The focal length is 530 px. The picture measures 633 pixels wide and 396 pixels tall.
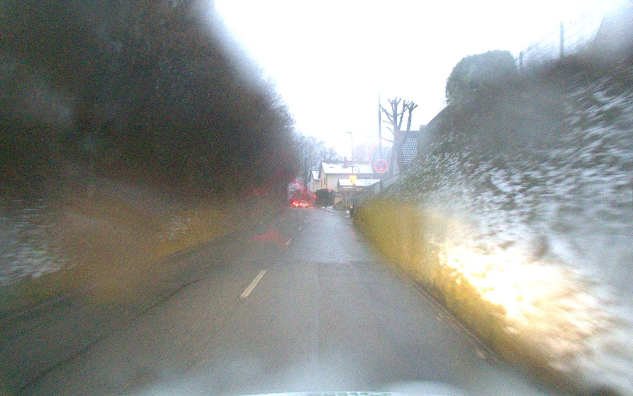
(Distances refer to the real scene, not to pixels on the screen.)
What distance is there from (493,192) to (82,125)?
448 inches

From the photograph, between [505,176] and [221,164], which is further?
[221,164]

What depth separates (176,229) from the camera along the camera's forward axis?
16.8 metres

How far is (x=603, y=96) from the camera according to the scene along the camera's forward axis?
787 cm

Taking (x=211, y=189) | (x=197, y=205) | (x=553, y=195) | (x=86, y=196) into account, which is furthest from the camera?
(x=211, y=189)

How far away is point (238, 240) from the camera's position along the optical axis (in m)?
20.8

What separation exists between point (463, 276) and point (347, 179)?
158ft

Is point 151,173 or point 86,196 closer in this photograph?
point 86,196

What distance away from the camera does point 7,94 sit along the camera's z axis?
9708 millimetres

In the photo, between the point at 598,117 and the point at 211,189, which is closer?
the point at 598,117

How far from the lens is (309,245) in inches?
693

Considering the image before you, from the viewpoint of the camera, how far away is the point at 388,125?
2350 centimetres

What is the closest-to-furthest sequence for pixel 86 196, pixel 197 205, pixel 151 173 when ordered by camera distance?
pixel 86 196
pixel 151 173
pixel 197 205

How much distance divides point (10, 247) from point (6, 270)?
27.7 inches

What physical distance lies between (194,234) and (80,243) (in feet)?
24.4

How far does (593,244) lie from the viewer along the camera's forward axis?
5440mm

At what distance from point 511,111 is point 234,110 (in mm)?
12746

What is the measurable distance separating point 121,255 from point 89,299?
2.87 metres

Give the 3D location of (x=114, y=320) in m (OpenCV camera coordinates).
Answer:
(-2.77, 1.60, 7.13)

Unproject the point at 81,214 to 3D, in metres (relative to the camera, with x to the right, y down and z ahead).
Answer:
(-5.34, 0.42, 11.82)

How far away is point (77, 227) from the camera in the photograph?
11008 millimetres

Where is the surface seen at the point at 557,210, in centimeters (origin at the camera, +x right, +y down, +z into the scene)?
(293, 19, 660)

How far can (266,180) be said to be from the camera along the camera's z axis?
176ft
